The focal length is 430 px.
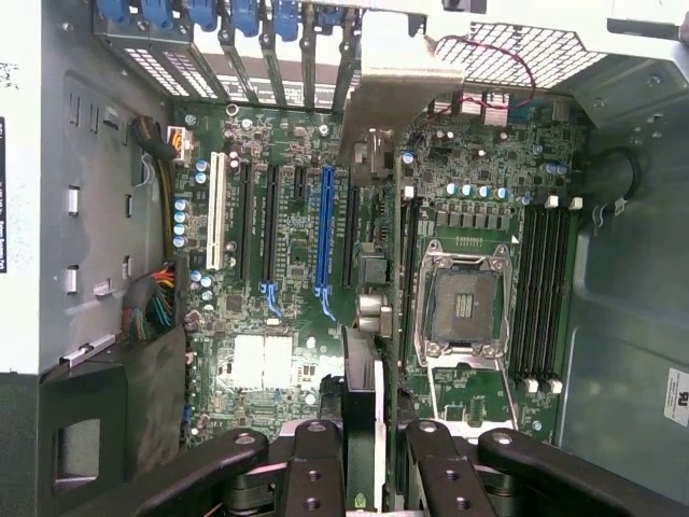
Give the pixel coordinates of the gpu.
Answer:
[362, 377]

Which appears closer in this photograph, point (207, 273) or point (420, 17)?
point (420, 17)

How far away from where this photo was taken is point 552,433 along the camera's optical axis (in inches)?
14.09

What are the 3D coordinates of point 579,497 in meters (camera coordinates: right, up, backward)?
(0.046, -0.045, -0.081)

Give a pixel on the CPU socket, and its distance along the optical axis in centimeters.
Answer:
(463, 306), 34.1 centimeters

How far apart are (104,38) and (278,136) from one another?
0.436 feet

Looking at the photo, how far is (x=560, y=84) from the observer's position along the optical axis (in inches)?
11.24

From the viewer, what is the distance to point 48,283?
0.19m

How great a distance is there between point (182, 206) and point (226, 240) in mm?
41

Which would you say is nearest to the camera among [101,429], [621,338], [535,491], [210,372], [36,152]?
[535,491]

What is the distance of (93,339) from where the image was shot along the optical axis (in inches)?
8.94

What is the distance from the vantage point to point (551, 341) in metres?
0.35

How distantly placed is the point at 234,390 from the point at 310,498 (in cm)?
27.6

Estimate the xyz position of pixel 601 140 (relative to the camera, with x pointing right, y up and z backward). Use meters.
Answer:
(0.197, 0.094, -0.320)

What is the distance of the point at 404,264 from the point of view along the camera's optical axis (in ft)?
1.10

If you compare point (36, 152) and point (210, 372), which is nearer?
point (36, 152)

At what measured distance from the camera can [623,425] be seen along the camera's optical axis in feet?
0.93

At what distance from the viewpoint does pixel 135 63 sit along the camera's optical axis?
240 millimetres

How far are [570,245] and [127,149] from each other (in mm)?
333
